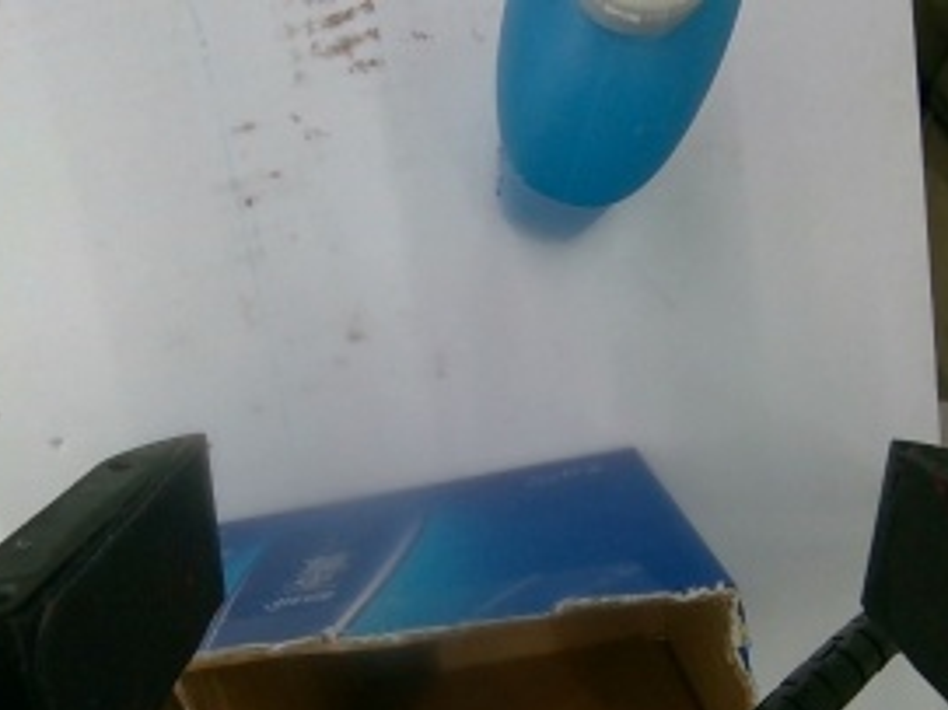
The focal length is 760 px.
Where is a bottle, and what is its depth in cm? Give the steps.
Pixel: (610, 89)
Edge pixels: (498, 103), (701, 103)
Size in pixels = 701 − 498 = 203 px
Actual size ≈ 4.9 cm
Depth = focal length × actual size ÷ size in pixels = 760 × 4.9 ÷ 203 = 18.3 cm
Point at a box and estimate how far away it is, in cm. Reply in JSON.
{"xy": [477, 554], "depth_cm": 24.9}
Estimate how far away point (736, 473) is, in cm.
35.8
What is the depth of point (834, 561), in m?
0.364
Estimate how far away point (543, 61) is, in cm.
17.1
